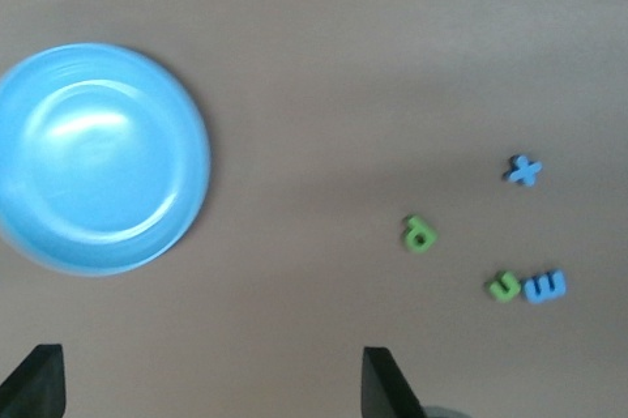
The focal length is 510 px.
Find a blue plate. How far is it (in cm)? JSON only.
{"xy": [90, 163], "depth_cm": 45.4}
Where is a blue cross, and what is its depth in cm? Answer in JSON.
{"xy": [525, 170], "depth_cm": 45.9}
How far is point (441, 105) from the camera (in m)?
0.452
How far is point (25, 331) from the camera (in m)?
0.483
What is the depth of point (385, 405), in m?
0.122
